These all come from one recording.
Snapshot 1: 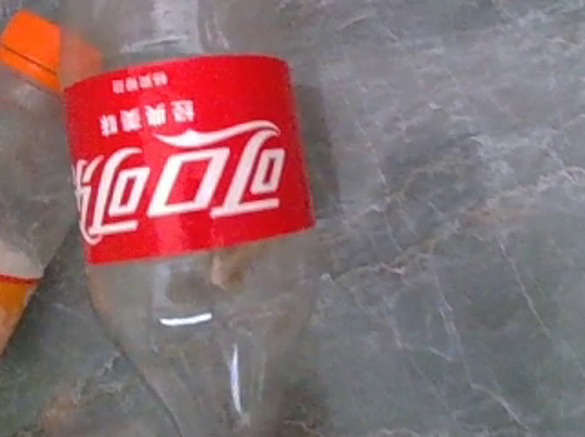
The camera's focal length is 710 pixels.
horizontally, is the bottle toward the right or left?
Left.
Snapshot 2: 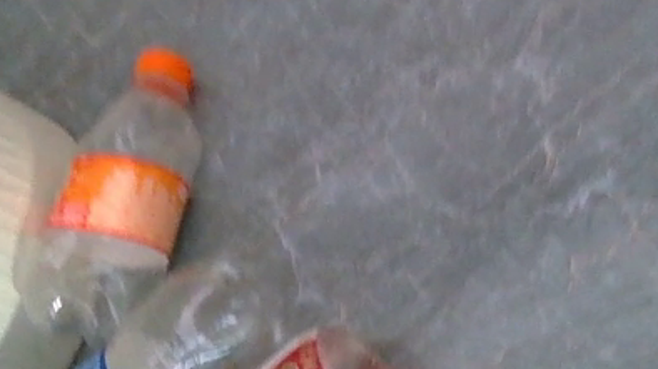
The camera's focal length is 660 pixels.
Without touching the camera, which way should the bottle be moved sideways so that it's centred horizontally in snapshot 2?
Right.
